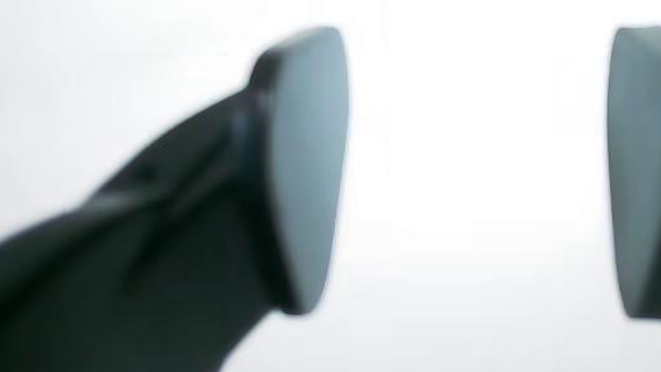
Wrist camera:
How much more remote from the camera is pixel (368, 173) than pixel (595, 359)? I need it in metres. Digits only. 0.06
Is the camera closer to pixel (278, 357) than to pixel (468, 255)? No.
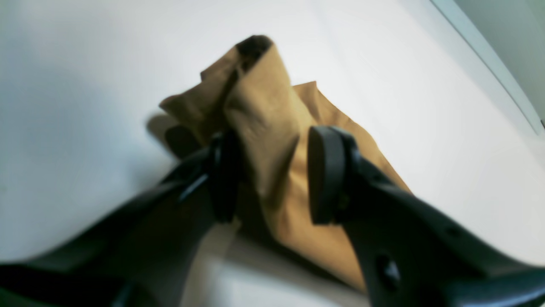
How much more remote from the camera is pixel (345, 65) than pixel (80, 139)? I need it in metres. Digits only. 0.12
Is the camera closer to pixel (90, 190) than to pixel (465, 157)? Yes.
